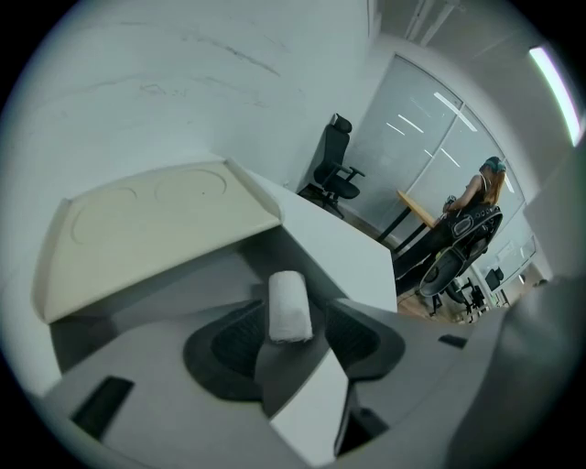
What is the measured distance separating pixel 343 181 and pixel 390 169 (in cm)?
69.8

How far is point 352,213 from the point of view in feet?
6.687

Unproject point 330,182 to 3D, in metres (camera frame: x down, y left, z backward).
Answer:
(-0.561, -0.412, -1.456)

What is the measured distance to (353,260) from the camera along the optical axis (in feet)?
0.784

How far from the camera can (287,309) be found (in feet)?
0.359

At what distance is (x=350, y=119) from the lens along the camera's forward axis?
4.516 feet

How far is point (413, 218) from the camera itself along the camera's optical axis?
1.644m

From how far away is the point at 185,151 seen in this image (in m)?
0.265

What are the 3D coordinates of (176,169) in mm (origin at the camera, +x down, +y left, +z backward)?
(-82, 150, -134)

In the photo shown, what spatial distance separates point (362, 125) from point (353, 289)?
200.5cm

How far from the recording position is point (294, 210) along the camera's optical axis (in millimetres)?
281

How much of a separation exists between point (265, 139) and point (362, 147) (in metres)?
1.571

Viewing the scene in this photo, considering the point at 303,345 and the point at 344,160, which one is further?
the point at 344,160

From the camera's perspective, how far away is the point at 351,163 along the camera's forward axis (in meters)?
1.686

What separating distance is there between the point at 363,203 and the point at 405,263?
110.5 cm

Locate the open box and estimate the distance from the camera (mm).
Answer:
[183,277], 118 mm

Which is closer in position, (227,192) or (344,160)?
(227,192)

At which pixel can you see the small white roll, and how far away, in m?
[289, 306], 0.111 m

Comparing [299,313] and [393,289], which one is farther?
[393,289]
